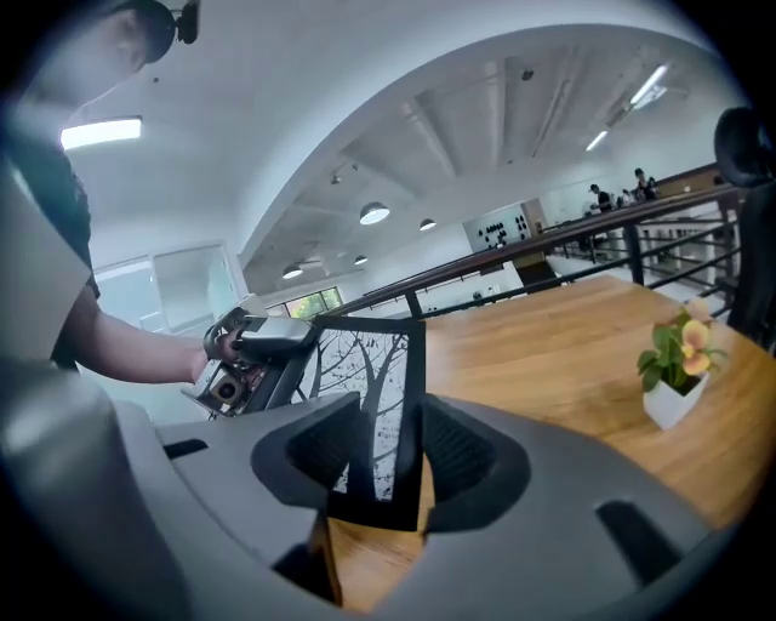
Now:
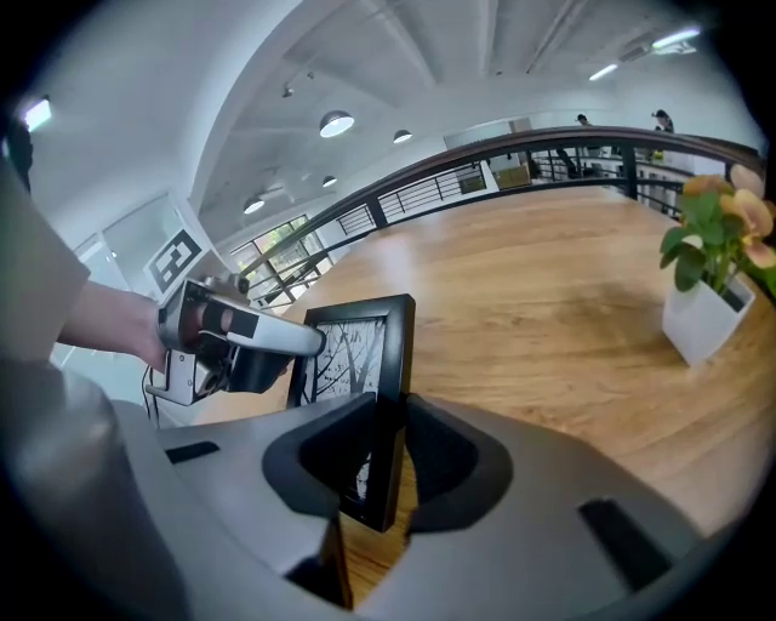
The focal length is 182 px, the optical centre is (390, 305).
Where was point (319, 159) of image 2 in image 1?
[354, 239]
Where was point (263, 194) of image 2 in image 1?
[302, 264]
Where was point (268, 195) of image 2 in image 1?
[306, 266]
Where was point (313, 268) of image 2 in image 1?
hidden
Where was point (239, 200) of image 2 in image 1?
[279, 265]
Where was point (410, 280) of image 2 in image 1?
[457, 383]
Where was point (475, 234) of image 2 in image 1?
[505, 341]
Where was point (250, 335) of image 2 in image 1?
moved
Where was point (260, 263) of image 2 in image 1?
hidden
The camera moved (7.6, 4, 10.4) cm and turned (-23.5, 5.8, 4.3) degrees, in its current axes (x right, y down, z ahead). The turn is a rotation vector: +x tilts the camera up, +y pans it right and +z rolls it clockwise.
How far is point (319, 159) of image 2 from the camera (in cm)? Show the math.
Match in image 1: (354, 239)
Lens distortion: too large to triangulate
Depth by eye ≈ 405.6 cm
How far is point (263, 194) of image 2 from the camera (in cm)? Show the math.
Match in image 1: (302, 264)
Lens distortion: too large to triangulate
Depth by eye ≈ 351.0 cm
